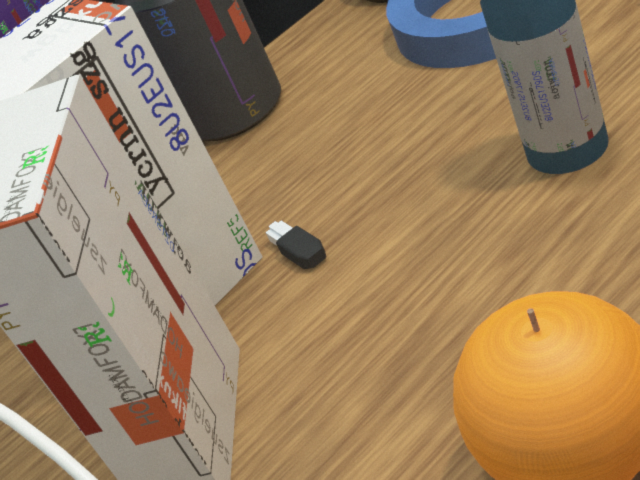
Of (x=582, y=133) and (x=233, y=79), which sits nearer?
(x=582, y=133)

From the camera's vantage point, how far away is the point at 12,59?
527 mm

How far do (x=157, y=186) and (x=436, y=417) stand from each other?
0.605 ft

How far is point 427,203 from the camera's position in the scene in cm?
61.0

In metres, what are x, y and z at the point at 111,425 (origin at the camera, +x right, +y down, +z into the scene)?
(-0.088, 0.078, 0.467)

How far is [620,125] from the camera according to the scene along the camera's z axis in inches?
23.66

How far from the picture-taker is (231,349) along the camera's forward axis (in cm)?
56.1

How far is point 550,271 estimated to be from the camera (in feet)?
1.761

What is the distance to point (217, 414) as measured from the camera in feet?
1.692

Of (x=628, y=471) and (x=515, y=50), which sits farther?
(x=515, y=50)

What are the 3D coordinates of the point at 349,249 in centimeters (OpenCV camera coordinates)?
(1.6, 0.5, 60.4)

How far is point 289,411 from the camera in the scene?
52.9cm

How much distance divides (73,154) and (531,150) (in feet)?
0.848

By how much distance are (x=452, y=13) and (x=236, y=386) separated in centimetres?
33.2

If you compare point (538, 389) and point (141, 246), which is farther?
point (141, 246)

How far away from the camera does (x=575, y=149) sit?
0.577 metres

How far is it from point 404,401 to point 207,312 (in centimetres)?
10.7
